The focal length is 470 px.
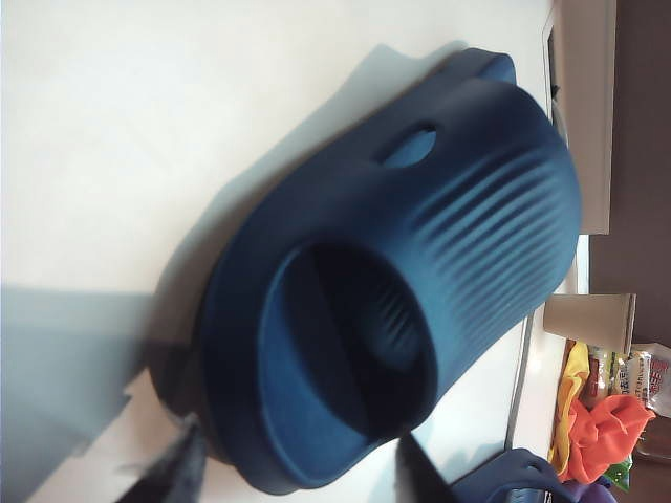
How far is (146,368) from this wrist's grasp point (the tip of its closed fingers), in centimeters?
5.1

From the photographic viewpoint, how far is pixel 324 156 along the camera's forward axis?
0.547ft

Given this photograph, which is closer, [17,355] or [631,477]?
[17,355]

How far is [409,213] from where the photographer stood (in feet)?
0.46

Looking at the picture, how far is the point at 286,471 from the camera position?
0.13 m

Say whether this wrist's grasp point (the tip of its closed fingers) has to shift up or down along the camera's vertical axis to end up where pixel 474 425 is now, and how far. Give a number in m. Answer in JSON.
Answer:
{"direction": "down", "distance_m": 0.106}

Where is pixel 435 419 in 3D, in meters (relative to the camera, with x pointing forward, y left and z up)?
(0.314, -0.060, -0.110)

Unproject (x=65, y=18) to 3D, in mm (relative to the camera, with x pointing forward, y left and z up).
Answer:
(99, 58, 49)

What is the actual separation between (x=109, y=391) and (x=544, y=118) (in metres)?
0.17

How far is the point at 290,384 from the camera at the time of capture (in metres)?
0.14

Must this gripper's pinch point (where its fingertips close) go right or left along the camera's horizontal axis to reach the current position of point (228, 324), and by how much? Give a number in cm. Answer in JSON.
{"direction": "left", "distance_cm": 2.0}

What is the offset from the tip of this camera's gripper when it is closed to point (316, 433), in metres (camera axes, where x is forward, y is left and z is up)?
(0.053, 0.000, -0.018)

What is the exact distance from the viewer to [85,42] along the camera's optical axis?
0.338 feet

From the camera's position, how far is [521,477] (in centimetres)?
38.6

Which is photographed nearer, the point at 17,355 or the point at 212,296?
the point at 17,355

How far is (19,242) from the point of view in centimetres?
9.5

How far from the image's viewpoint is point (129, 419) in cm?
12.0

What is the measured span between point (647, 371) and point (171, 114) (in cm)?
95.7

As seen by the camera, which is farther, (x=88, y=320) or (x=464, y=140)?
(x=464, y=140)

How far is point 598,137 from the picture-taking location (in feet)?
2.07

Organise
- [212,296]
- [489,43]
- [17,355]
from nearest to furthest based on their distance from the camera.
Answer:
[17,355], [212,296], [489,43]

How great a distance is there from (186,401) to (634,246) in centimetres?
81.3

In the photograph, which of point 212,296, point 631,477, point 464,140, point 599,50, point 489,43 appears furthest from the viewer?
point 631,477

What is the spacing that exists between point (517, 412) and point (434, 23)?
42.1cm

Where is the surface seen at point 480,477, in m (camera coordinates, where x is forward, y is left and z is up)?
(0.373, -0.106, -0.175)

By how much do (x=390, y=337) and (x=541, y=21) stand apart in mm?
448

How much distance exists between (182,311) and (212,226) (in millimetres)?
25
